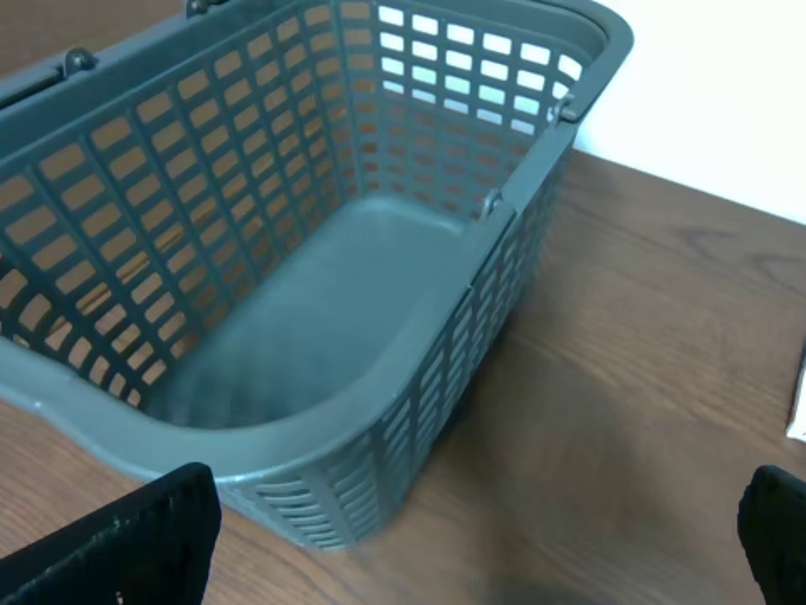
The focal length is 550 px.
Measured sideways from the fingers, the position of the basket seen at x=172, y=168 is 23cm left.
Looking down the gripper's axis, the fingertips are behind the basket seen at x=172, y=168 by 33cm.
